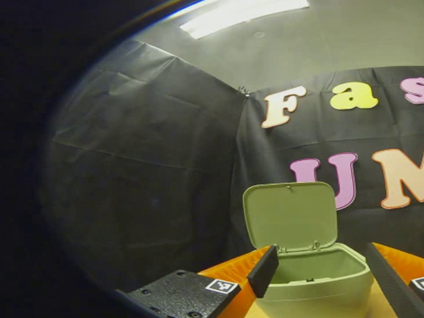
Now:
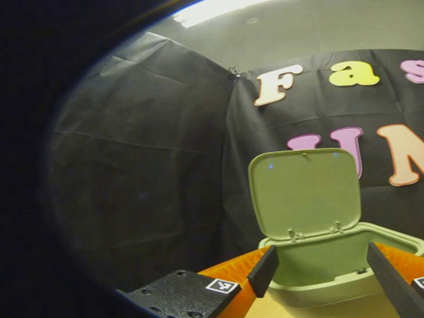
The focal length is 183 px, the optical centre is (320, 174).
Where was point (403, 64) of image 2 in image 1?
[403, 83]
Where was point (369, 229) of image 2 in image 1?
[341, 249]
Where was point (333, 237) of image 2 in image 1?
[311, 253]
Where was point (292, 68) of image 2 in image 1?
[296, 90]
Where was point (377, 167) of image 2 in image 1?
[371, 191]
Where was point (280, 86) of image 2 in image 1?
[285, 109]
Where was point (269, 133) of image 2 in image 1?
[274, 155]
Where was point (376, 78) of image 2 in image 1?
[375, 101]
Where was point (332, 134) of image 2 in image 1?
[330, 159]
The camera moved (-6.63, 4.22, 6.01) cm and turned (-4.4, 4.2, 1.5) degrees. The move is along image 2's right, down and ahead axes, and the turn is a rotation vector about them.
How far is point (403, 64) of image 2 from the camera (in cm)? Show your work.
Same point in image 1: (403, 83)
Lens distortion: too large to triangulate
Depth by eye ≈ 70.3 cm
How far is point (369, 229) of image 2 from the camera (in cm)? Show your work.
Same point in image 1: (341, 249)
Lens distortion: too large to triangulate
Depth by eye ≈ 32.3 cm
